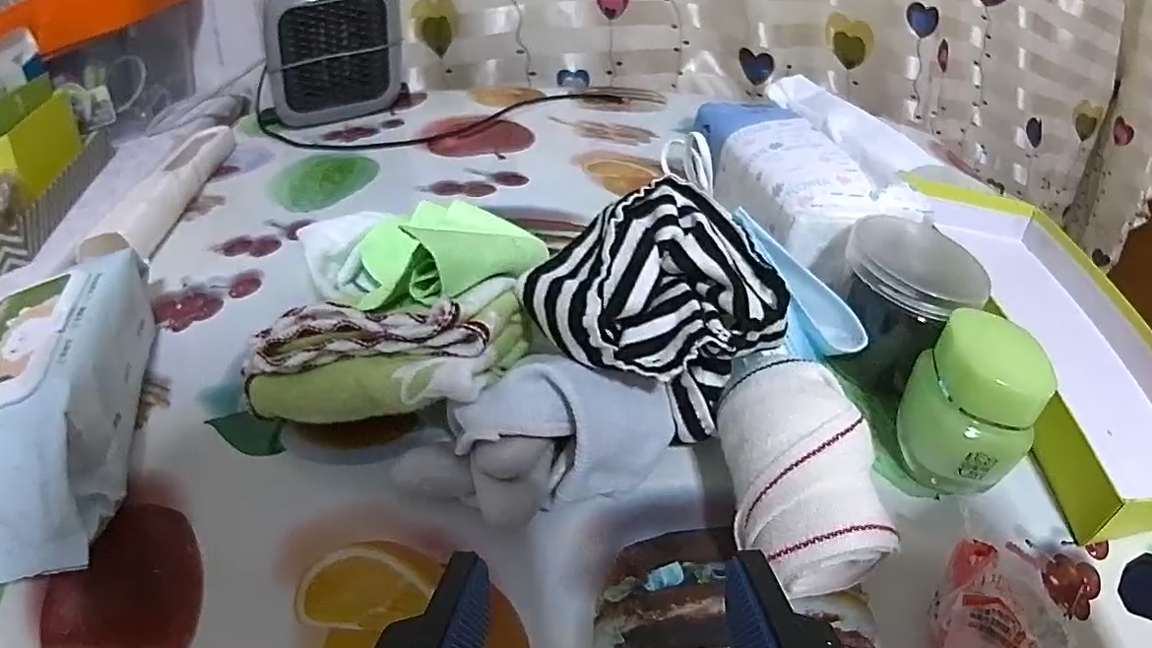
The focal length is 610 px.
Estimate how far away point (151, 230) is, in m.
0.291
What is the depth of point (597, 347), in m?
0.182
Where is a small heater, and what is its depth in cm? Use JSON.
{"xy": [335, 31], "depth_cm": 39.6}
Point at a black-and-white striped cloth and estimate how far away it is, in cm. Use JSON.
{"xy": [663, 289], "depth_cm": 19.1}
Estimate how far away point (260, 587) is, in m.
0.173
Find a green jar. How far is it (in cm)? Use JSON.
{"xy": [975, 400], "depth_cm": 18.8}
